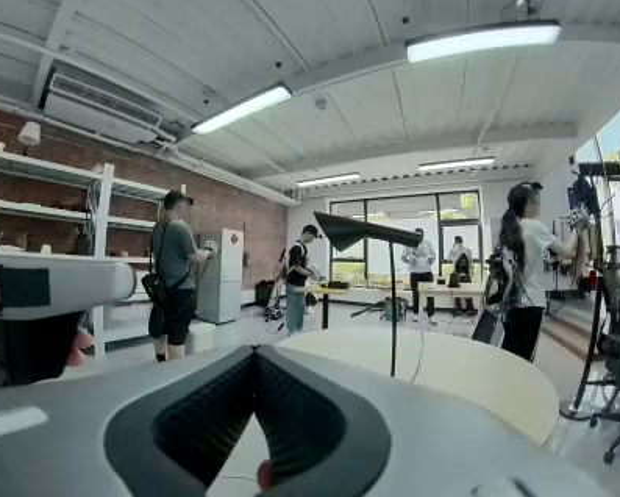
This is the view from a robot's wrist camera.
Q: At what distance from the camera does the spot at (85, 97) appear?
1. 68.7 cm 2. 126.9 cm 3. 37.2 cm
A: 2
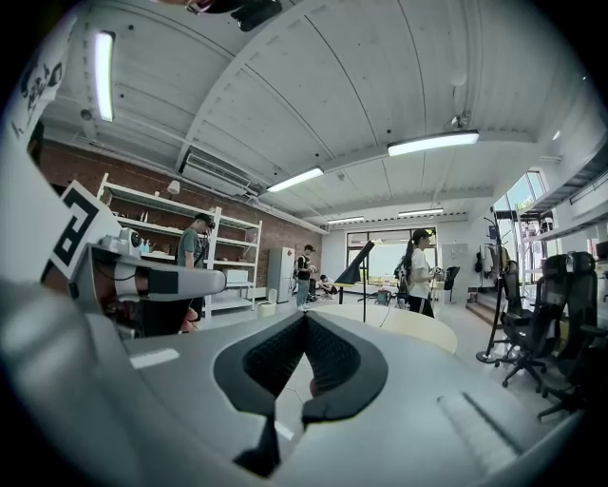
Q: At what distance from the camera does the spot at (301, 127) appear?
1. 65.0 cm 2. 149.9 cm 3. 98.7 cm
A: 2
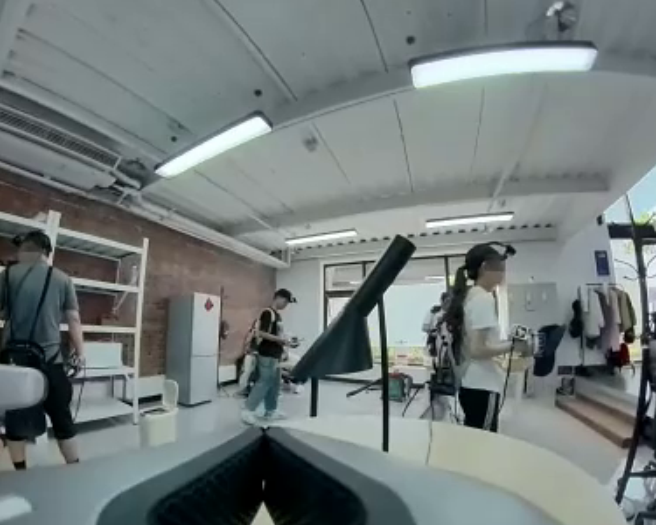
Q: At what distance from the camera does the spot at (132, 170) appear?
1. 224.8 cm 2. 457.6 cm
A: 1
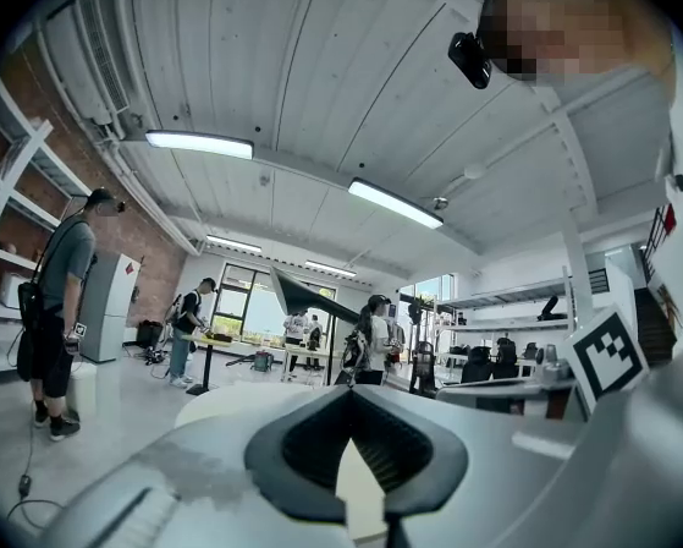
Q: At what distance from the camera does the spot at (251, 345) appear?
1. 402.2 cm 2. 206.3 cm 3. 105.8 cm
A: 1
